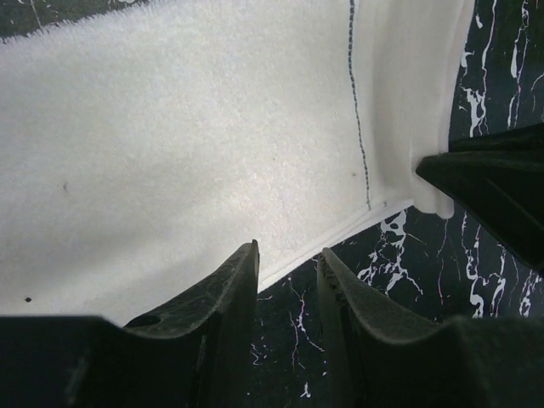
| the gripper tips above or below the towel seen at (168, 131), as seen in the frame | below |
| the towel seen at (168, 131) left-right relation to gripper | left |
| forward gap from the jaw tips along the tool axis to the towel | 5.5 cm |
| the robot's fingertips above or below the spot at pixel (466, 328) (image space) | above |
